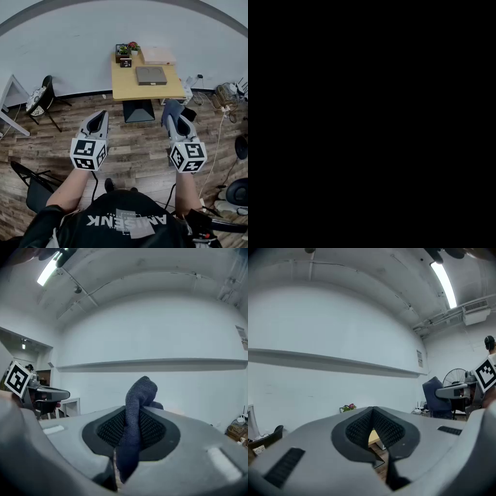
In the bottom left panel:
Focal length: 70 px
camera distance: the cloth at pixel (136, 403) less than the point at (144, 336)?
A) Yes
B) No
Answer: A) Yes
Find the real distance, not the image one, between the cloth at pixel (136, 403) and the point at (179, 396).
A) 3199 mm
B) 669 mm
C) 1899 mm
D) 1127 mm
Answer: D) 1127 mm
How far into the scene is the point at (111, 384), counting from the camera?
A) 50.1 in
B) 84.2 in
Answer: A) 50.1 in
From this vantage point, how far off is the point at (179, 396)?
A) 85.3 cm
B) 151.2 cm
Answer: A) 85.3 cm
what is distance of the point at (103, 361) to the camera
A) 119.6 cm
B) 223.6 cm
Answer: A) 119.6 cm
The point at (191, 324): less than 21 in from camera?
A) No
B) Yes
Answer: A) No
